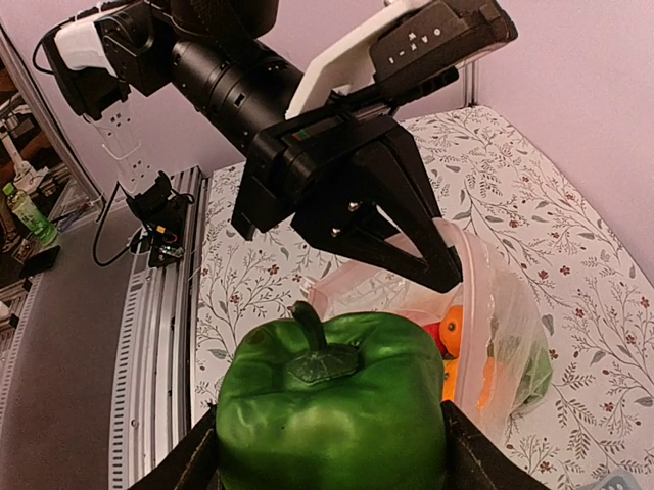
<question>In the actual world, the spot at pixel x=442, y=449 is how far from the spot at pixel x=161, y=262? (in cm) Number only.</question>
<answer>63.1</answer>
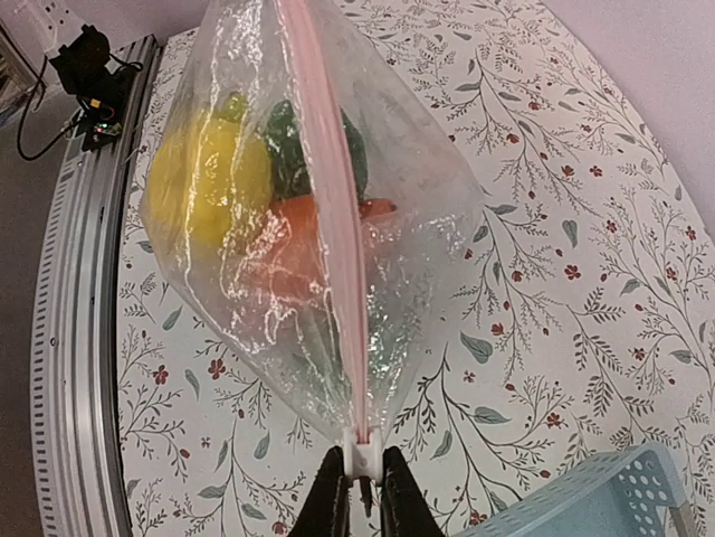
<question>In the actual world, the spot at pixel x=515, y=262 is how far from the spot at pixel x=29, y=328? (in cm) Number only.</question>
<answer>57.9</answer>
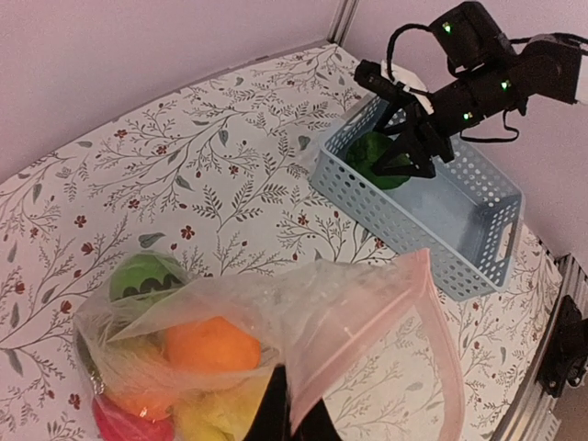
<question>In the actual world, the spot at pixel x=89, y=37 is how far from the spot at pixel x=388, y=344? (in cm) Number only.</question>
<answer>53.2</answer>
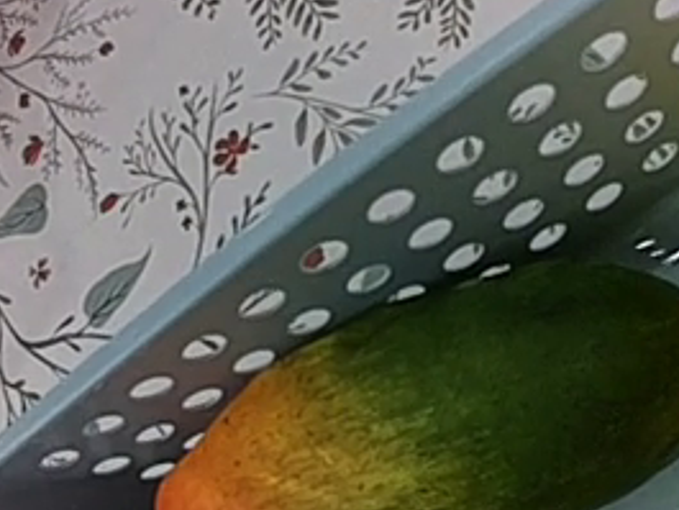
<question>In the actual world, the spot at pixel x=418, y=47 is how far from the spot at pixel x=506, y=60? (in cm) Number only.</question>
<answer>11.4</answer>
